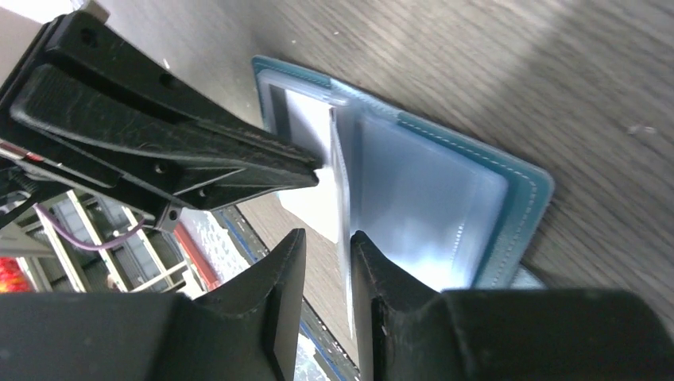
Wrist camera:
Q: How far is the blue fold-over card holder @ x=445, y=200 from me, looking through this camera?
A: 12.6cm
Q: Would the gripper have to move left or right to meet the blue fold-over card holder?
A: right
